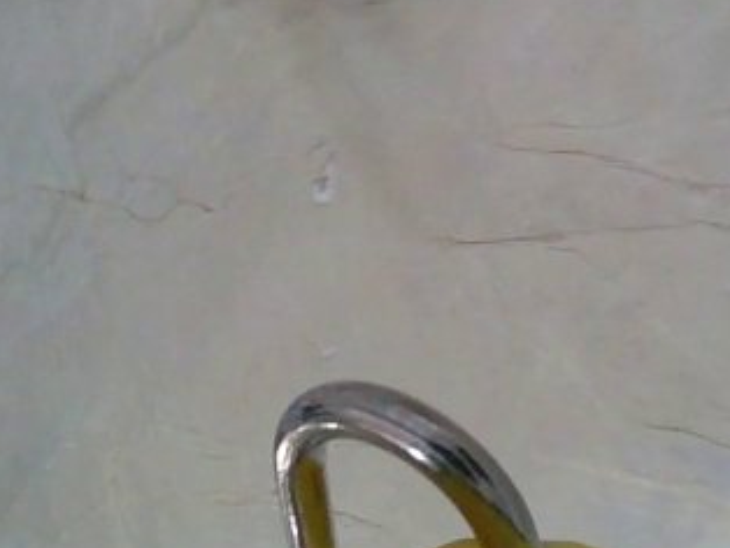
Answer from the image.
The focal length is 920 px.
Prompt: What's the distance to the spot at [217, 15] from the camera position? Reply in plain English.
Response: Its depth is about 20.9 centimeters.

Prompt: What's the distance to the spot at [242, 458] from the camera position? Reply in plain English.
Response: Its depth is about 21.9 centimeters.

Prompt: What's the distance to the spot at [261, 87] from the camera position? Reply in plain English.
Response: Its depth is about 20.2 centimeters.

Prompt: What's the distance to the spot at [24, 224] from the camera position? Reply in plain English.
Response: Its depth is about 27.4 centimeters.

Prompt: What's the distance to the spot at [712, 35] from the camera position? Reply in plain English.
Response: Its depth is about 13.2 centimeters.

Prompt: What's the distance to the spot at [654, 523] from the camera position? Reply in plain English.
Response: Its depth is about 14.9 centimeters.

